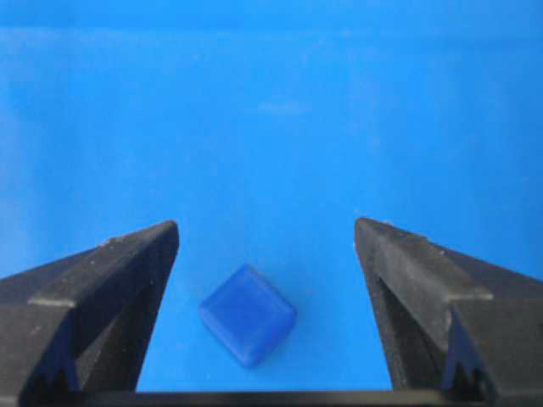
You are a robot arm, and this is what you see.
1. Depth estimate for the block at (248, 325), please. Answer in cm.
It's 27.7 centimetres away.
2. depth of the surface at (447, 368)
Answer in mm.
About 101 millimetres from the camera.
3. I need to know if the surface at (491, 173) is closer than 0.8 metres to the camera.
Yes
